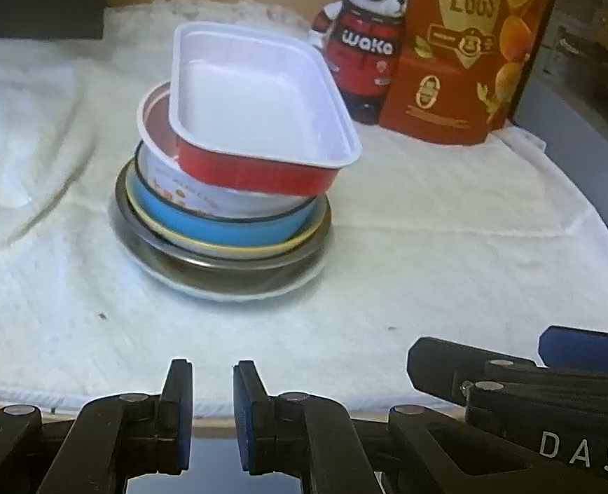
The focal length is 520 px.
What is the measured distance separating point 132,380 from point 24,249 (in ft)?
0.509

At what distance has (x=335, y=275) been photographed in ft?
1.509

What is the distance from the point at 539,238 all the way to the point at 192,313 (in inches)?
17.31

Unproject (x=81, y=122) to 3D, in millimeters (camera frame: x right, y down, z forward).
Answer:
(-235, -135, 519)

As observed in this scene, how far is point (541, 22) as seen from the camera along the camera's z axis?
70.2 centimetres

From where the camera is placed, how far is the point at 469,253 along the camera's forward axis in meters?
0.543

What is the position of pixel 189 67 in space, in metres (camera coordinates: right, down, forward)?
(-0.087, -0.142, 0.391)

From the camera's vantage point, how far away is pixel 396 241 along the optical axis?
52.3 centimetres

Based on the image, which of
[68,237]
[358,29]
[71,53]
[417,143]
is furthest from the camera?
[417,143]

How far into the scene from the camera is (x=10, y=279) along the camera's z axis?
0.358 metres

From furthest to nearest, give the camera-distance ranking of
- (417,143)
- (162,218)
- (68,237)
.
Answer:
(417,143) → (68,237) → (162,218)

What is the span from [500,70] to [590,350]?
60.0 cm

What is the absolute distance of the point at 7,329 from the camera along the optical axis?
0.326 m

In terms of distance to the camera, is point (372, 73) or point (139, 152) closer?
point (139, 152)

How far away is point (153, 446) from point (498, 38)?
0.719 metres

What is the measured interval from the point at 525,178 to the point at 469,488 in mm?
726

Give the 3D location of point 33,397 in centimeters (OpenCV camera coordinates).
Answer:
(-17.0, 9.8, 29.5)

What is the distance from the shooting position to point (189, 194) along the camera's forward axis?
330 millimetres

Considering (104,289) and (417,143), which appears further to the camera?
(417,143)

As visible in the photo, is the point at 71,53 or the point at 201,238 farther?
the point at 71,53

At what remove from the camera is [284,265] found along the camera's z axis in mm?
368

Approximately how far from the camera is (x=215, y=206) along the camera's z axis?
1.098 feet

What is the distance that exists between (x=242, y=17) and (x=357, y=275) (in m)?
0.414
